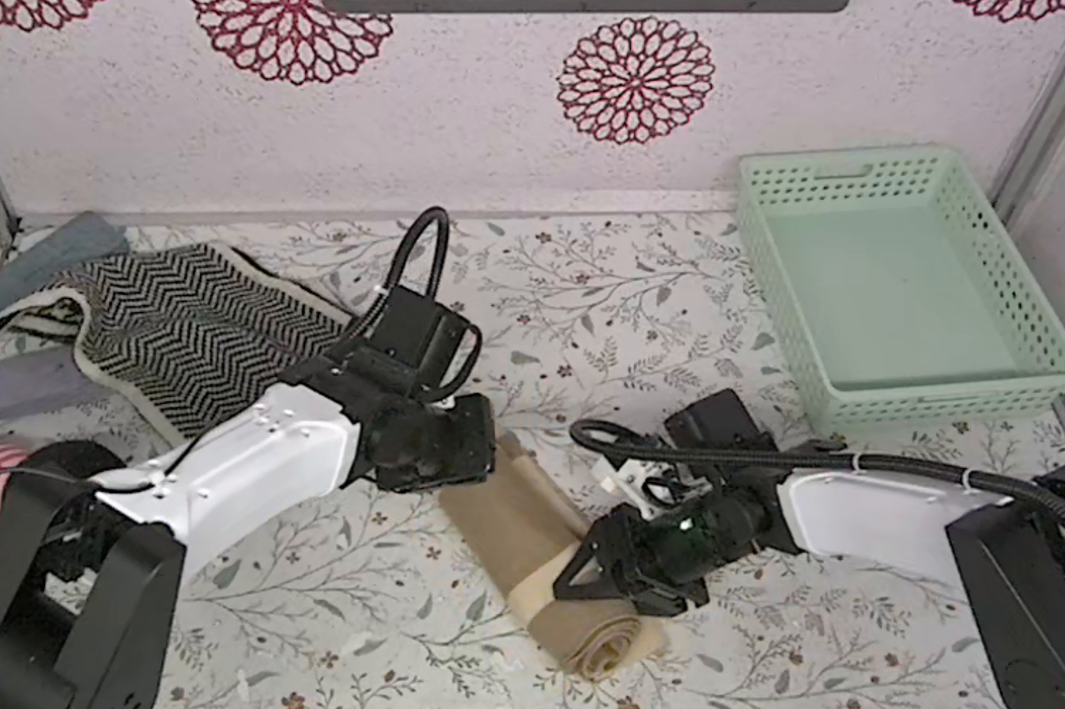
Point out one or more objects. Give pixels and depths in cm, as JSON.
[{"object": "mint green plastic basket", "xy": [898, 291], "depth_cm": 117.6}, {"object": "grey blue eraser block", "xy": [88, 238], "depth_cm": 118.6}, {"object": "lilac pencil case", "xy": [21, 383], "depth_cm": 107.3}]
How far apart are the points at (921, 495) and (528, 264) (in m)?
0.653
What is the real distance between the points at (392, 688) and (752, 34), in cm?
74.1
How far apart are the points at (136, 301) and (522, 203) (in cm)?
46.0
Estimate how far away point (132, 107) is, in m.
1.153
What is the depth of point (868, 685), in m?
0.892
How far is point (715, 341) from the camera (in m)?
1.130
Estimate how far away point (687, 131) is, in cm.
120.3
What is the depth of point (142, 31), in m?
1.084
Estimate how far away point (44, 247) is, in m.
1.180
